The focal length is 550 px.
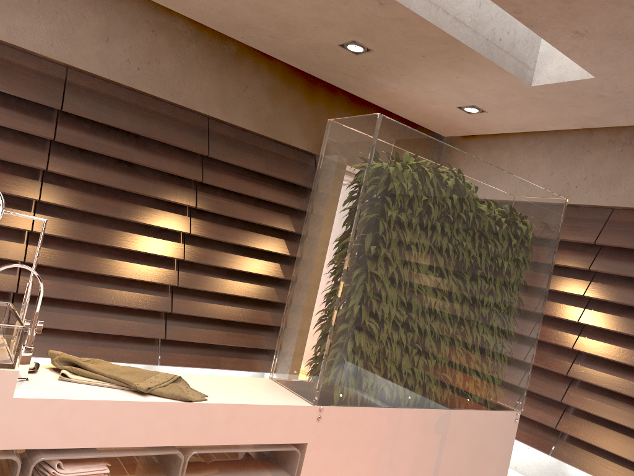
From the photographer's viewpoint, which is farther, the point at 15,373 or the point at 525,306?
the point at 525,306

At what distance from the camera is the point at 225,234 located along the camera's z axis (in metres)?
4.05

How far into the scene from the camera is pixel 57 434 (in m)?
1.64

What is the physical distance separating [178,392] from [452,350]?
1346 millimetres

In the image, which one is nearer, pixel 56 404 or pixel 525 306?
pixel 56 404

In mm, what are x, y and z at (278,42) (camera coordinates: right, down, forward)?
(-255, -1285, 3612)

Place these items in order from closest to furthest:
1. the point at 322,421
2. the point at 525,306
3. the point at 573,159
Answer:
the point at 322,421
the point at 525,306
the point at 573,159

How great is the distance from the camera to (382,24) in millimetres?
2996

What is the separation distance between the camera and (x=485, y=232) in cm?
268

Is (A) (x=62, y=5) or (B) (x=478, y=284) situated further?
(A) (x=62, y=5)

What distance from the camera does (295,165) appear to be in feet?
14.4

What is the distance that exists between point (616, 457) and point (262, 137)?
3.32m

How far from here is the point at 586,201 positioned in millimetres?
4061

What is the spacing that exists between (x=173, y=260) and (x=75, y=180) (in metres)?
0.85

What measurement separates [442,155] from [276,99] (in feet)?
6.94

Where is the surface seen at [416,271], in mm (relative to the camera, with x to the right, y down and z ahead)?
(443, 149, 2432)

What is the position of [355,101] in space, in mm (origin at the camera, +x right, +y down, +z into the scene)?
(330, -1159, 4683)

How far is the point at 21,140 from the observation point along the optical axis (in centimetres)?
329

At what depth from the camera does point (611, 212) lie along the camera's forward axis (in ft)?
13.0

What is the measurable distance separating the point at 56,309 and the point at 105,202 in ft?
2.44

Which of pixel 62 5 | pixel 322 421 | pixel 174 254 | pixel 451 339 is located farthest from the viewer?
pixel 174 254

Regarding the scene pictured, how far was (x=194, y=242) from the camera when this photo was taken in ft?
13.1

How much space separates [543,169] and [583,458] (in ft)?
7.04
